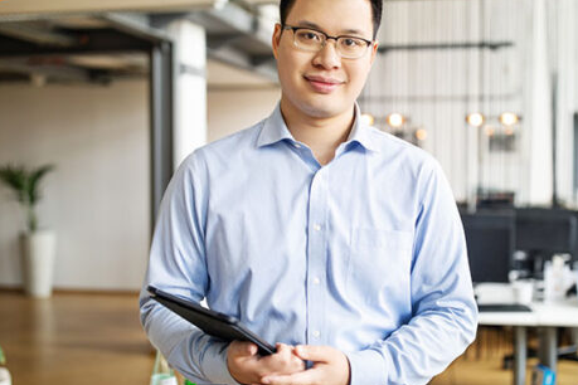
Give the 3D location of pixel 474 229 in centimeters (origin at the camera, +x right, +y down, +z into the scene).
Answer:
(99, 20, 419)

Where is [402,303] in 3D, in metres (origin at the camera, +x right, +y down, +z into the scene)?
(0.22, 0.22, 1.52)

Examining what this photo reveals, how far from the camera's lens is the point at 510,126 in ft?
34.0

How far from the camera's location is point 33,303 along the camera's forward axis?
30.5 feet

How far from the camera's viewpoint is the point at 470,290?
149cm

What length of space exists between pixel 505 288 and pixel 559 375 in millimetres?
1483

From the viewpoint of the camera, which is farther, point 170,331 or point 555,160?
point 555,160

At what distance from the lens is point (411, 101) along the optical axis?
9407mm

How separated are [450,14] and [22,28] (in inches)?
195

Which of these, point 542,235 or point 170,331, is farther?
point 542,235

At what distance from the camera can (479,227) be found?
4.19 m

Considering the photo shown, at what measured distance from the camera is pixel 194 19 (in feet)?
22.0

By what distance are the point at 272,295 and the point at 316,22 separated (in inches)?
20.1

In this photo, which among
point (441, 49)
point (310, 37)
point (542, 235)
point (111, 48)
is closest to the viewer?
point (310, 37)

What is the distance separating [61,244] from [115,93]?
2.04 metres

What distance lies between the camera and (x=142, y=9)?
459 centimetres

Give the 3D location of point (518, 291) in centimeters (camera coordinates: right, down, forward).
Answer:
(124, 53, 419)

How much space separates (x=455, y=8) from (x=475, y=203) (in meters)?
2.49

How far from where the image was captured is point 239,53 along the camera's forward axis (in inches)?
347

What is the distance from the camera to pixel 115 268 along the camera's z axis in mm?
9953

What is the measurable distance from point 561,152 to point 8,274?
7153 millimetres

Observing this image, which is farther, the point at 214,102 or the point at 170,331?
the point at 214,102

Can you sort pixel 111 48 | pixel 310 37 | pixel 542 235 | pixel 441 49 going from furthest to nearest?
pixel 441 49, pixel 111 48, pixel 542 235, pixel 310 37
